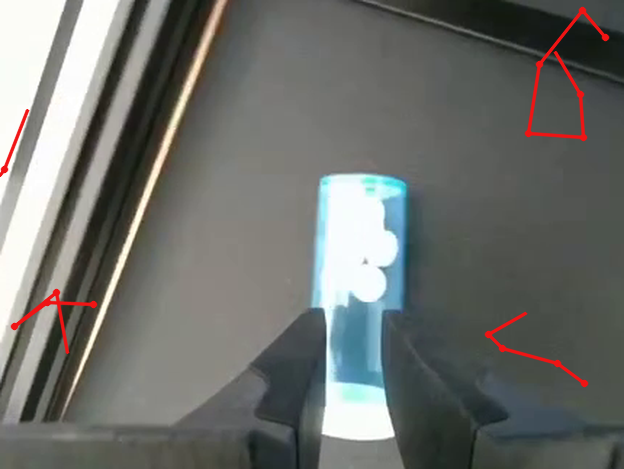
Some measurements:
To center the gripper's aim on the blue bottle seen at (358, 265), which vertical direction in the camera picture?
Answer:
up
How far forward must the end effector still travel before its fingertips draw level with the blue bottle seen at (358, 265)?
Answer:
0.012 m
